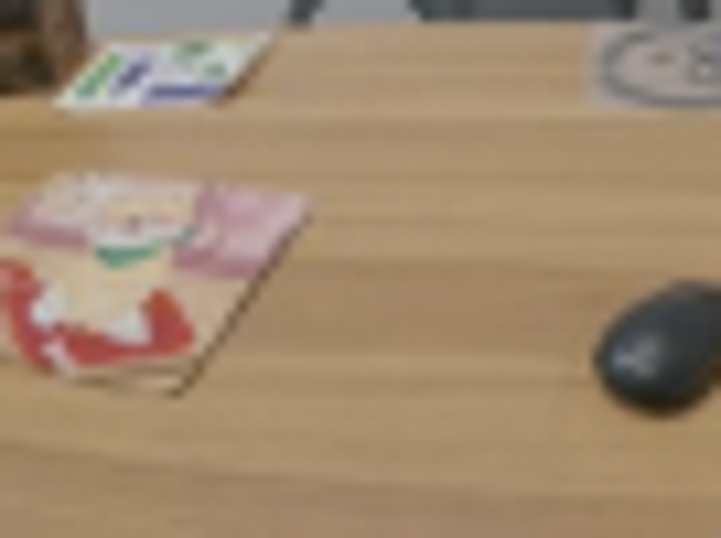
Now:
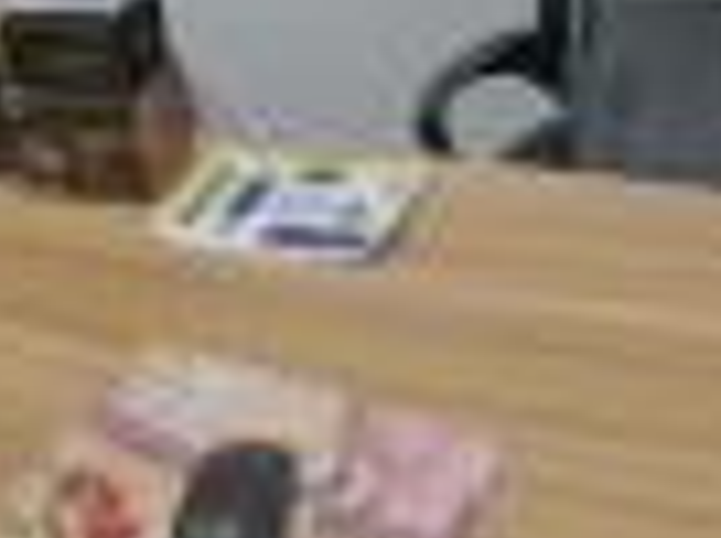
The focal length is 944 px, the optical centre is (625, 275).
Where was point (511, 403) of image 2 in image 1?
[325, 173]
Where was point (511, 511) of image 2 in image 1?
[319, 237]
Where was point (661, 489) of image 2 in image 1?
[436, 213]
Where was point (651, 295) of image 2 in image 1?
[444, 96]
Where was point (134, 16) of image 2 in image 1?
out of view
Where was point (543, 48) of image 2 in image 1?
out of view
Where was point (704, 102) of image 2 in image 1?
out of view
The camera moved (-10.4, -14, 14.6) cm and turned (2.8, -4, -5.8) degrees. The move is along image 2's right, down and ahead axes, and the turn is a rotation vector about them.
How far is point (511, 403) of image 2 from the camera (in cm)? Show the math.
Match in image 1: (325, 173)
Lens distortion: too large to triangulate
Depth: about 56.2 cm
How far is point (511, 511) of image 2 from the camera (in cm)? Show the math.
Match in image 1: (319, 237)
Lens distortion: too large to triangulate
Depth: about 49.4 cm
